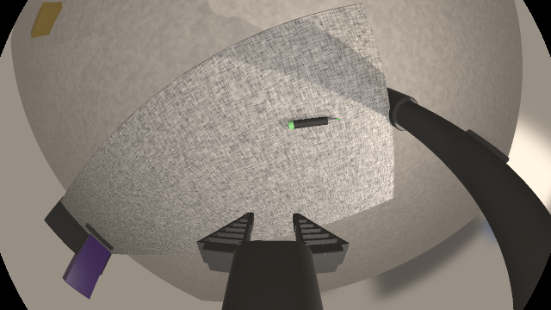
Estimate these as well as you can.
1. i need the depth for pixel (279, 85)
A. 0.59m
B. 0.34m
B
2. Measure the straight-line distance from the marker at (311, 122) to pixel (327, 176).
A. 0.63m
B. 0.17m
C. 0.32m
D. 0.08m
B
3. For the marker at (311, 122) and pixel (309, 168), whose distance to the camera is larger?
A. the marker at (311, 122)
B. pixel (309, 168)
B
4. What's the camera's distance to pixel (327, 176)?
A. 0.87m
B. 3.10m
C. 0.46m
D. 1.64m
C
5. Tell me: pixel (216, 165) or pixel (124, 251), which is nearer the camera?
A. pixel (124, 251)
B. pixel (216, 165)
B
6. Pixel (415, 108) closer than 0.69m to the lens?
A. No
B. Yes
B
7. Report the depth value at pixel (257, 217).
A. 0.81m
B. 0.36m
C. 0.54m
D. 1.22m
C
